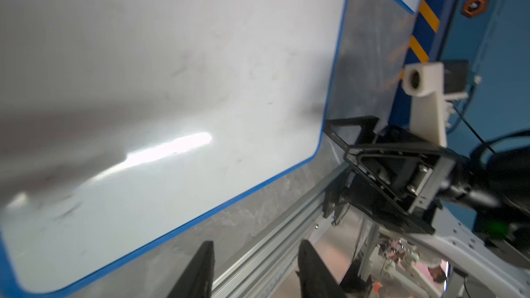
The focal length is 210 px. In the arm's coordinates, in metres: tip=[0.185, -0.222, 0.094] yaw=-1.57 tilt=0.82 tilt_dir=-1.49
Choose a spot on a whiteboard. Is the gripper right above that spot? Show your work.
Whiteboard: pixel (148, 64)
Where the gripper would land: (173, 178)
Gap right in the picture: about -0.003 m
Gap up in the picture: about 0.071 m
Picture right, in the arm's axes = (cos(yaw), sin(yaw)) = (cos(-1.57), sin(-1.57)) = (0.001, -1.000)
Picture up, in the arm's axes = (-sin(yaw), cos(yaw)) = (1.000, 0.001)
Move = gap right * picture right + gap up * picture up = -0.003 * (0.001, -1.000) + 0.071 * (1.000, 0.001) = (0.071, 0.003) m
Target = tip + move = (0.185, -0.222) + (0.071, 0.003) = (0.256, -0.219) m
Distance to move = sqrt(0.071^2 + 0.003^2) = 0.071 m
Lined up (within 0.02 m)? 0.071 >= 0.02, so no
